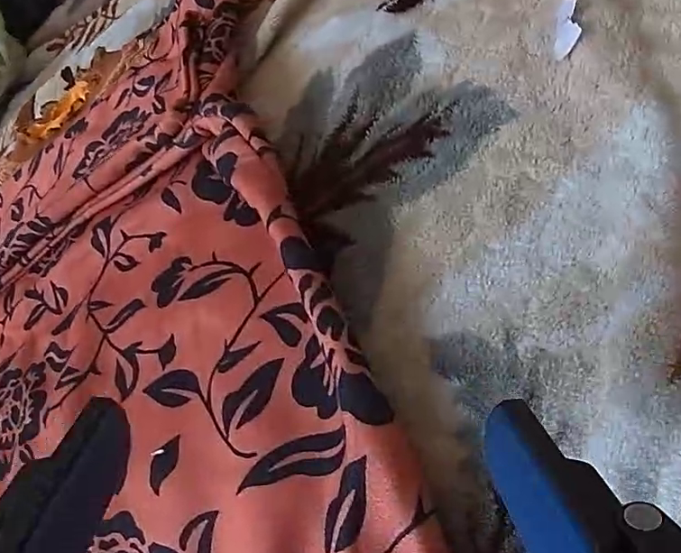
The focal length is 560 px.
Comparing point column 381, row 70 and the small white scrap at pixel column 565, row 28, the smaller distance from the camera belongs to the small white scrap at pixel column 565, row 28.
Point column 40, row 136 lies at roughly 45.2 centimeters from the camera.
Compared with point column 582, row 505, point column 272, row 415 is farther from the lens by 10.1 centimeters.
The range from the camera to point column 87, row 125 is 37.0 centimeters.
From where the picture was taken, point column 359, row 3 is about 28.5 centimeters away.
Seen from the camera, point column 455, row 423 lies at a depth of 15.6 centimeters.
